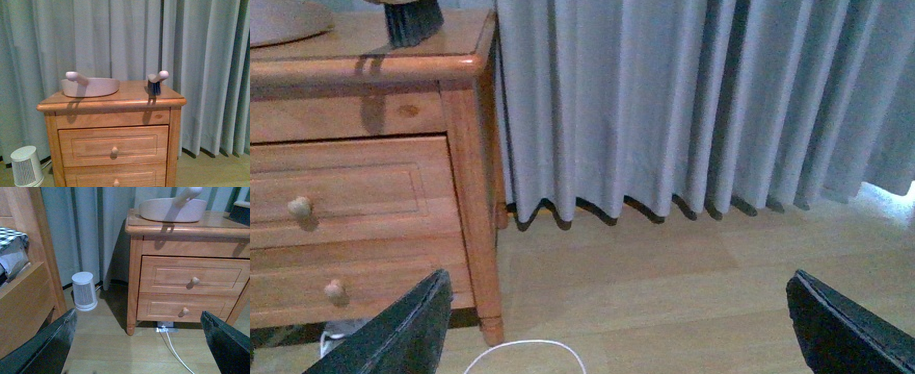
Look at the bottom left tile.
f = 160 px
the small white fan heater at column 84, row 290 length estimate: 218 millimetres
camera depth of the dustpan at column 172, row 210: 455 millimetres
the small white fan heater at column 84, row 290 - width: 117 millimetres
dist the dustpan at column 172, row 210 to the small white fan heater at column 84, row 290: 556 millimetres
